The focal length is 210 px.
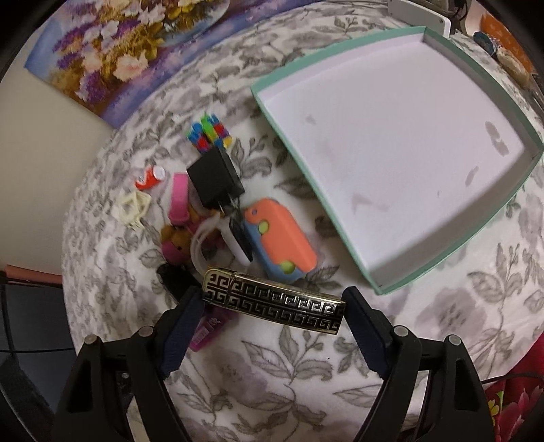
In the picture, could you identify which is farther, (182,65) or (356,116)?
(182,65)

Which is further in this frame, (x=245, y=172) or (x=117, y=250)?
(x=117, y=250)

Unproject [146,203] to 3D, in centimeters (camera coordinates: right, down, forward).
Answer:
(-17.3, -4.2, 25.0)

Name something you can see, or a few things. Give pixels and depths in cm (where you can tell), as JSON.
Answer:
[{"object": "orange-and-blue toy", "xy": [282, 238], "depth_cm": 15.6}, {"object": "mint-green tray", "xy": [391, 136], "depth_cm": 15.0}, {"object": "black-and-gold patterned lighter", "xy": [272, 303], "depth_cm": 10.8}, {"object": "pink plush toy", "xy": [175, 245], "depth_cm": 18.1}, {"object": "pink band", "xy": [179, 197]}, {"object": "coloured block", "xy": [209, 133], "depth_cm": 18.3}]

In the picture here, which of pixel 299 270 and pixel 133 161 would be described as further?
pixel 133 161

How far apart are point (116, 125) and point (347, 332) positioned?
59.9 cm

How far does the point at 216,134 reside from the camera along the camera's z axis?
7.37 inches

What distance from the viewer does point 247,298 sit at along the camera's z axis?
4.32 inches

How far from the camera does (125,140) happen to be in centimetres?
33.5

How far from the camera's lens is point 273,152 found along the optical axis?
194 mm

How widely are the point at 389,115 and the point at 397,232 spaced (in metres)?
0.114

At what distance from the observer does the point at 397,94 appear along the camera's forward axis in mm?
150

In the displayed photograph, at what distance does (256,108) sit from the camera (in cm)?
21.1

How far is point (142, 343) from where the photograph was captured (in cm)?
6.2

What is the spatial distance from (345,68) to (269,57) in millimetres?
116

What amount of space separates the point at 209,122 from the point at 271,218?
0.117 metres

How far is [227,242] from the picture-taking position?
0.494 feet

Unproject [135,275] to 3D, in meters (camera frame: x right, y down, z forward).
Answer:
(-0.193, 0.059, 0.247)
